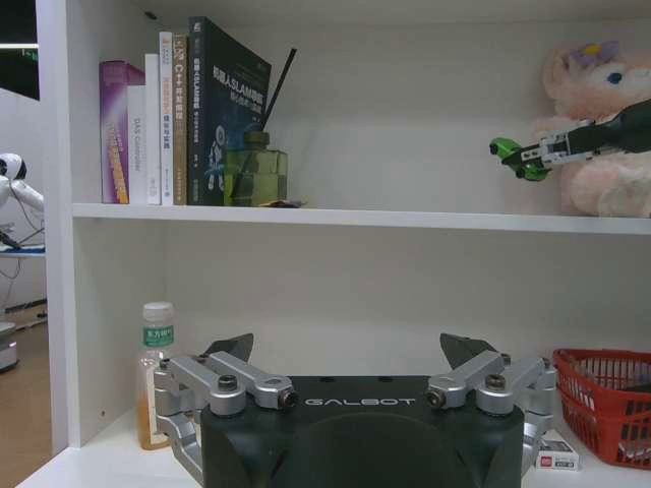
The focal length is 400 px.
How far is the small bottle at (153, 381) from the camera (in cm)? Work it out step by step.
Physical size: about 20.7 cm
Endpoints: (150, 449), (157, 302)
Size in the image = sqrt((157 - 150)^2 + (449 - 302)^2) = 147 px
Depth = focal length * physical size / size in the image = 400 * 20.7 / 147 = 56.3 cm
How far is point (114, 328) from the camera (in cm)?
62.9
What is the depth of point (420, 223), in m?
0.48
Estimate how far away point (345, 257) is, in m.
0.73
